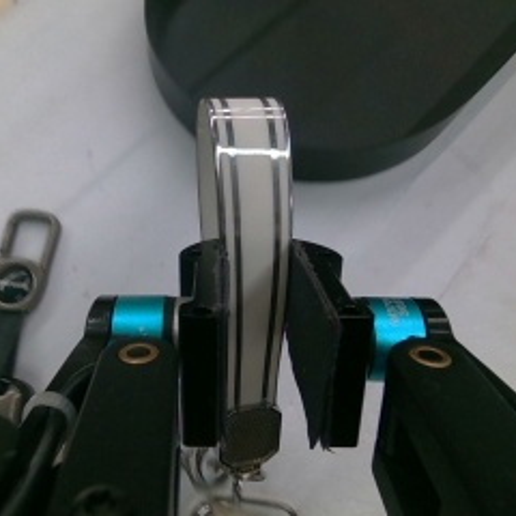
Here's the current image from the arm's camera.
> The metal clasp seen at (x=18, y=274), length end to end? No need to be exact.
about 4 centimetres
